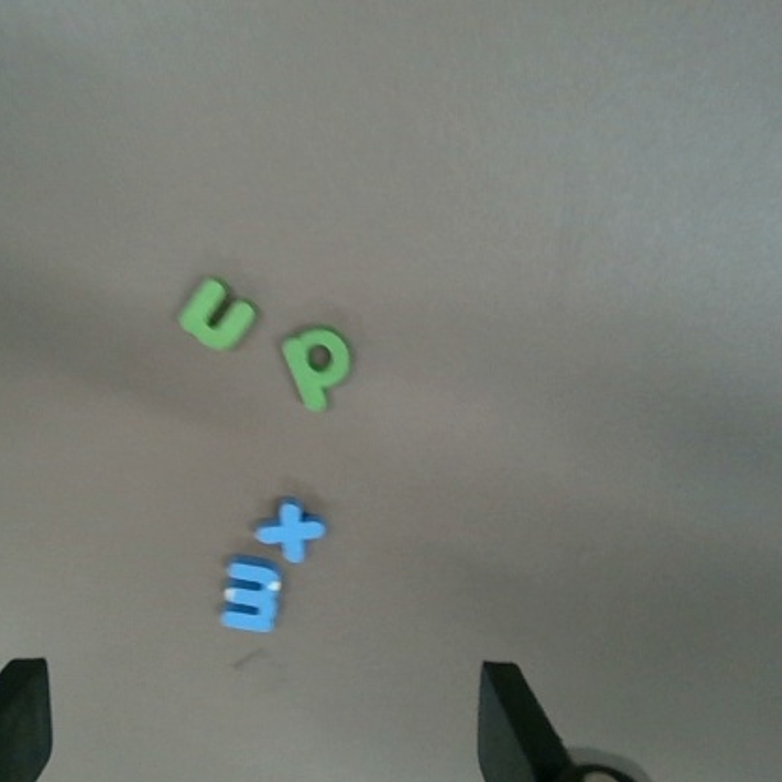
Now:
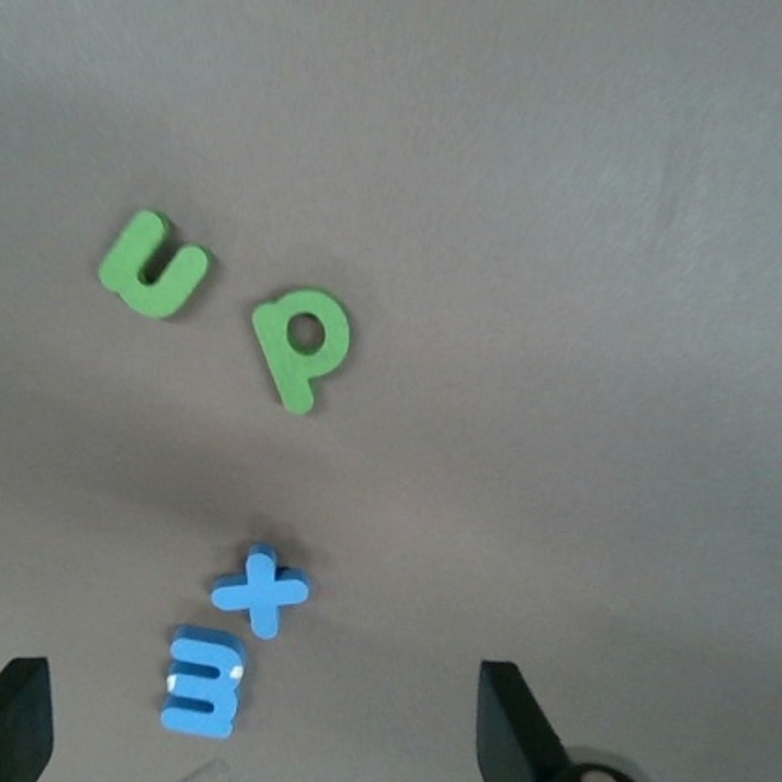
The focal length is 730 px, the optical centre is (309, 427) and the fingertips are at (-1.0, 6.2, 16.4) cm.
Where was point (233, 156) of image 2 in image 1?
[269, 241]
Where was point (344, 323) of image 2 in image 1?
[345, 351]
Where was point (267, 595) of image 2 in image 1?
[295, 533]
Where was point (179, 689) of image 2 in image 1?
[233, 598]
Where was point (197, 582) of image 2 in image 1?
[245, 524]
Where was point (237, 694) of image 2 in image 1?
[276, 601]
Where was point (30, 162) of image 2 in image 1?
[131, 246]
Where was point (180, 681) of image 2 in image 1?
[234, 593]
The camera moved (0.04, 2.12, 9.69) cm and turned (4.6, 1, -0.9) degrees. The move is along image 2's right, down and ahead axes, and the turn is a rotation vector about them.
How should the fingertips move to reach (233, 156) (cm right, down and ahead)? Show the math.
Match in image 1: (269, 241)
Lens distortion: small
Corrected for the turn = (269, 241) rotated by (-4.6, -1, 0.9) degrees = (259, 301)
Parallax in y = 301 - 156 = 145 px
Pixels from centre = 301 - 427 = -126 px
Depth = (focal length * move down - pixels from centre * move ahead) / parallax = (730 * 2.12 - (-126) * 9.69) / 145 = (1547.6 - (-1220.94)) / 145 = 2768.54 / 145 = 19.1 cm
Right of the camera = (x - centre x) * depth / focal length = (233 - 309) * 19.1 / 730 = -2.0 cm
Down from the camera = (y - centre y) * depth / focal length = (156 - 427) * 19.1 / 730 = -7.1 cm
From the fingertips = (right, down, depth) - fingertips = (-2.0, -7.1, 19.1) - (-1.0, 6.2, 16.4) = (-1.0, -13.3, 2.7) cm
Between the fingers? no
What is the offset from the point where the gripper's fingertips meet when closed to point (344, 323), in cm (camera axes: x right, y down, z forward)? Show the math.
Match in image 1: (345, 351)
Lens distortion: small
Corrected for the turn = (345, 351) rotated by (-4.6, -1, 0.9) degrees = (333, 410)
Parallax in y = 410 - 323 = 87 px
Pixels from centre = 410 - 427 = -17 px
Depth = (focal length * move down - pixels from centre * move ahead) / parallax = (730 * 2.12 - (-17) * 9.69) / 87 = (1547.6 - (-164.73)) / 87 = 1712.33 / 87 = 19.7 cm
Right of the camera = (x - centre x) * depth / focal length = (344 - 309) * 19.7 / 730 = 0.9 cm
Down from the camera = (y - centre y) * depth / focal length = (323 - 427) * 19.7 / 730 = -2.8 cm
From the fingertips = (right, down, depth) - fingertips = (0.9, -2.8, 19.7) - (-1.0, 6.2, 16.4) = (1.9, -9.0, 3.3) cm
Between the fingers? no
